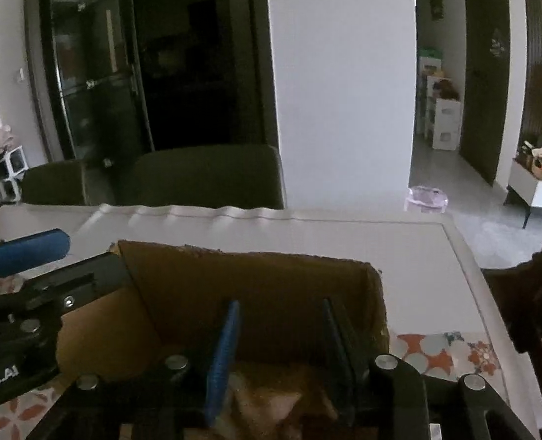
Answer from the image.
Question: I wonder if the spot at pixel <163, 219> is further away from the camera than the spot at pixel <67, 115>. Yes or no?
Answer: No.

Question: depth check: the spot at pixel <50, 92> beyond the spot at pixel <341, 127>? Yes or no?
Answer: Yes.

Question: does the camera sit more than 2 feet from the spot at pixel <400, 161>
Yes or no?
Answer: Yes.

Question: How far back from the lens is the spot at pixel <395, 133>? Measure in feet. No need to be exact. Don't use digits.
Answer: Four feet.

